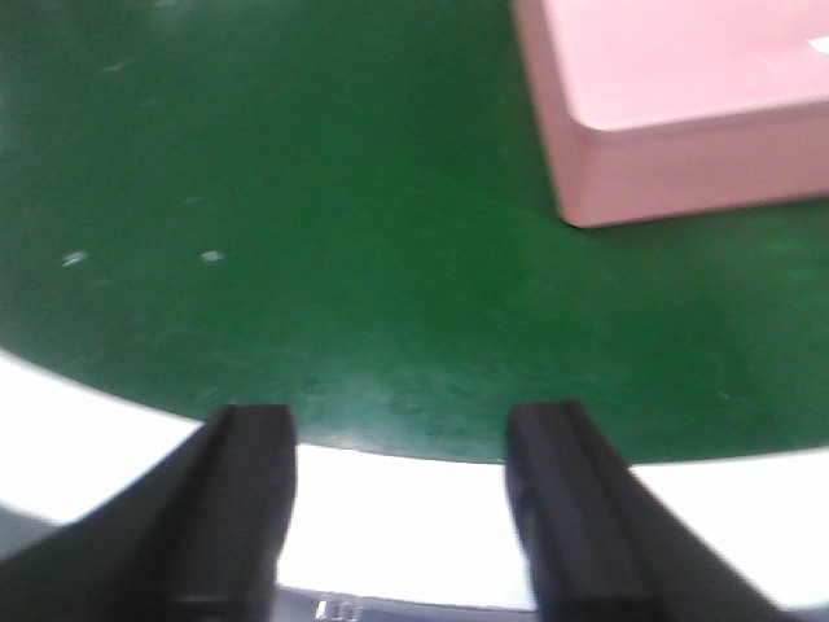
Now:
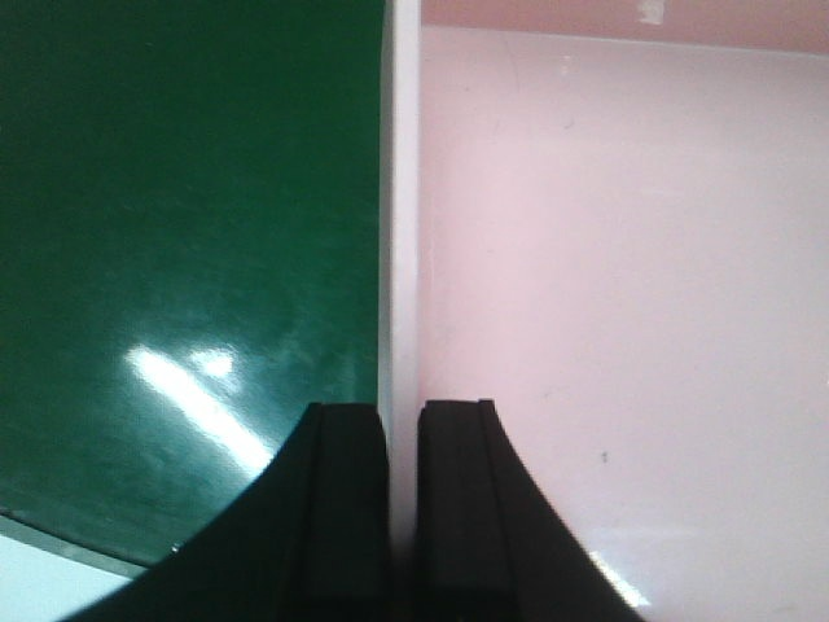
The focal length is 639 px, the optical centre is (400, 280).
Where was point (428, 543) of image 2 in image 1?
on the gripper
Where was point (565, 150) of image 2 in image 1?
out of view
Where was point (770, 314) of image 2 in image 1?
out of view
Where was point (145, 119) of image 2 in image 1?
[349, 141]
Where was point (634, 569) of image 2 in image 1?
out of view
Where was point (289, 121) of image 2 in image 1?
[462, 109]
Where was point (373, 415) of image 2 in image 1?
on the gripper
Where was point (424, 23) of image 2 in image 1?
out of view
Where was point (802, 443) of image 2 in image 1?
out of view
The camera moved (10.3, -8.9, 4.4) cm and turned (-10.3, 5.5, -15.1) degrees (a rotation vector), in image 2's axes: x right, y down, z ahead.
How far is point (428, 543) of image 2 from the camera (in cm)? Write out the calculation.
In image 1: it moves with the camera, so can't triangulate
Depth ≈ 7.3 cm
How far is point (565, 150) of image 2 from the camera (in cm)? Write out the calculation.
In image 1: out of view, so can't triangulate
Depth ≈ 20.4 cm
